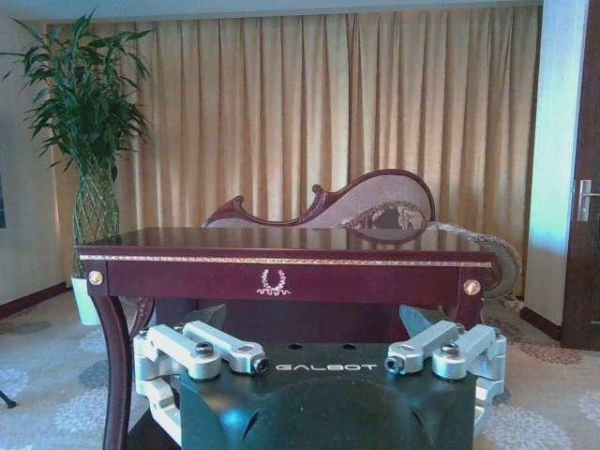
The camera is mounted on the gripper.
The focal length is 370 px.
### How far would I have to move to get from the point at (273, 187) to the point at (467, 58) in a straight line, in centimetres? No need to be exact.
My estimate is 190 cm.

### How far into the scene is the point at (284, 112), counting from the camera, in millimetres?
Depth: 3082 mm.

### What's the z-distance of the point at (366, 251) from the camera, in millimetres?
It's roughly 1007 mm from the lens.

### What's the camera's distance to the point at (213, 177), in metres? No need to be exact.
Roughly 3.19 m.

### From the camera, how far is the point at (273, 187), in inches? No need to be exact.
Looks like 124 in.

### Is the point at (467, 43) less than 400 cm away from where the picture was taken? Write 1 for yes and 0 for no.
1

